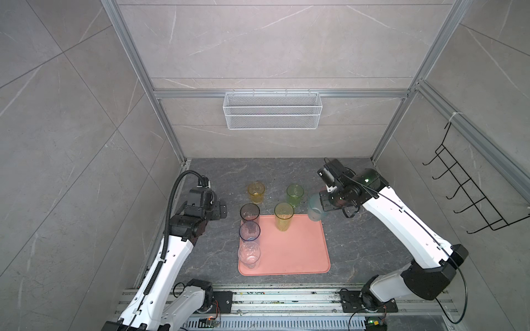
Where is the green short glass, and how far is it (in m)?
(294, 194), 1.044 m
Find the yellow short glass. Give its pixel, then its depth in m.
(257, 195), 0.972 m
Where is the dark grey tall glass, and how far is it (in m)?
(251, 211), 0.812 m
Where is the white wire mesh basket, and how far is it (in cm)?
(240, 114), 90.3 cm
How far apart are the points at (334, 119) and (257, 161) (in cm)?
49.4
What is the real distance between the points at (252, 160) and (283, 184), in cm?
26.1
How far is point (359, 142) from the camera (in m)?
1.19
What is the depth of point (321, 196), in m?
0.65
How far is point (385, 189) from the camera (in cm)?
46.9
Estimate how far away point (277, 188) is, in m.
1.10
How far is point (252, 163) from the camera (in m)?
1.22
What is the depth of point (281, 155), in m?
1.26
